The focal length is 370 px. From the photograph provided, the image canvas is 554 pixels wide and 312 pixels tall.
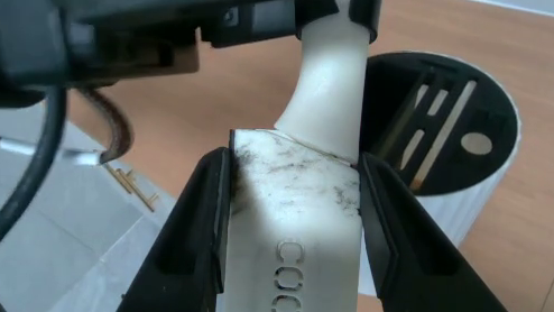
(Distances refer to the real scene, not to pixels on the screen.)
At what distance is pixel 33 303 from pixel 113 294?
0.251 metres

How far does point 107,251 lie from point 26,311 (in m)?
0.304

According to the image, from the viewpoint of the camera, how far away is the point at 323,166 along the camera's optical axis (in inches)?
5.04

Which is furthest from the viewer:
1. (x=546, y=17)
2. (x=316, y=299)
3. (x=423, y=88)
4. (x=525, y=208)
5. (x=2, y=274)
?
(x=2, y=274)

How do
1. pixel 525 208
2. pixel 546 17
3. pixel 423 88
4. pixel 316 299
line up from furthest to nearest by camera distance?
1. pixel 546 17
2. pixel 525 208
3. pixel 423 88
4. pixel 316 299

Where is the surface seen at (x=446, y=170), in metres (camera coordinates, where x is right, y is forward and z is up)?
(0.115, 0.251, -0.010)

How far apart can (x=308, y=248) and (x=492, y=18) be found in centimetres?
67.7

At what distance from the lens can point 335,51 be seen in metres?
0.133

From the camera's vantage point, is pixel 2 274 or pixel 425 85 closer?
pixel 425 85

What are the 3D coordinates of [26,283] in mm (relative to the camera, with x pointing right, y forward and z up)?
(-798, 1117, -406)

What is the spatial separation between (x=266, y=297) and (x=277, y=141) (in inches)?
2.12

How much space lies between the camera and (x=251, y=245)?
12.3 cm

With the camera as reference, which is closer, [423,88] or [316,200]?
[316,200]

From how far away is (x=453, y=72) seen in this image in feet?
0.971

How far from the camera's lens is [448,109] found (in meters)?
0.280

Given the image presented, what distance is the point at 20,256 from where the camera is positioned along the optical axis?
3.497ft

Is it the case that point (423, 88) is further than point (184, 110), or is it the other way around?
point (184, 110)

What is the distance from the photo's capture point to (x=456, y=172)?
0.816 feet

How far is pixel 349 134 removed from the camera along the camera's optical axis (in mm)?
132

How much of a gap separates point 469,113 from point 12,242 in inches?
48.23

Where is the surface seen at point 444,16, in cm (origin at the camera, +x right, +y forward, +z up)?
(30.4, 68.1, 25.2)

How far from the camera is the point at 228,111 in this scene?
0.618 meters
